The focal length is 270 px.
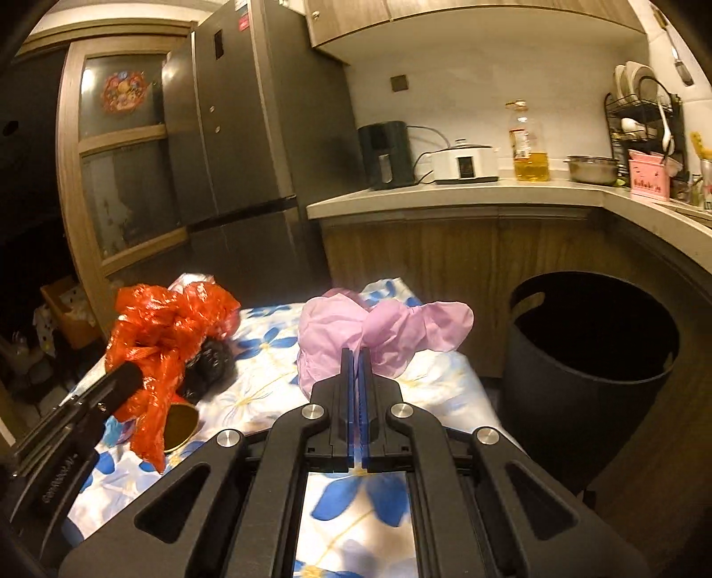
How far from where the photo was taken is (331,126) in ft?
3.444

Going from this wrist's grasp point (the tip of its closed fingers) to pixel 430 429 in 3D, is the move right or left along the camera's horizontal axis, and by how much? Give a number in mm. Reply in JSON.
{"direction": "right", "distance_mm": 20}

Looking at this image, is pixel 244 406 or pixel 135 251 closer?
pixel 244 406

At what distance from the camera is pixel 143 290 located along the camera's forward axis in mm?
154

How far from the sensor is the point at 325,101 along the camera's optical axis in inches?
39.17

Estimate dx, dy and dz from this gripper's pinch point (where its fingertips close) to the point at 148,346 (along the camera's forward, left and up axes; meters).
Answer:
(0.004, 0.129, 0.002)

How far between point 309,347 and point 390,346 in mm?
40

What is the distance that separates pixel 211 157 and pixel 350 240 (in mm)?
658

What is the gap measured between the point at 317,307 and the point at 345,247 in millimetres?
829

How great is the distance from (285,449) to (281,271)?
0.949 m

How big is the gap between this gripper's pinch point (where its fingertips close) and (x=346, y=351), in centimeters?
1.3

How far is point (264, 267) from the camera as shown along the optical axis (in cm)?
100.1

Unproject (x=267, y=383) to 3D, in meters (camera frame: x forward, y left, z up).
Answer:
(0.312, 0.106, -0.113)

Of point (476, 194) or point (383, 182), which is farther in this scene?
point (383, 182)

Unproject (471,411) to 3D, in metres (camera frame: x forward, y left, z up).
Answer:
(0.223, -0.110, -0.114)

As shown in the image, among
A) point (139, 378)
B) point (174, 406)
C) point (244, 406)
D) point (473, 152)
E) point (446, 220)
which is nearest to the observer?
point (139, 378)

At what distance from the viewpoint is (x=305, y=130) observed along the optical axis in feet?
2.965

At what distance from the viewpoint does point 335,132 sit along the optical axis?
3.543ft

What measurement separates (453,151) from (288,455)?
1038 millimetres

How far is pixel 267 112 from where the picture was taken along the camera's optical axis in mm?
725

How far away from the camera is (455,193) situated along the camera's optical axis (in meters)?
0.710

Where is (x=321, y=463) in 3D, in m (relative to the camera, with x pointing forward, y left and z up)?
(0.067, 0.009, -0.050)

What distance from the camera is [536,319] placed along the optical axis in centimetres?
31.3

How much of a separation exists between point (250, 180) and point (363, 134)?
53.0 cm

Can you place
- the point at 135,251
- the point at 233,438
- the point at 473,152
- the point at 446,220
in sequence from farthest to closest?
the point at 135,251 → the point at 473,152 → the point at 446,220 → the point at 233,438

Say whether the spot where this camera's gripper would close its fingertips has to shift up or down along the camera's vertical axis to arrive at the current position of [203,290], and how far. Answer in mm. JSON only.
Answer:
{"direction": "up", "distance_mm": 37}

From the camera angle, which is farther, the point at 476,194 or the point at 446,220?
the point at 446,220
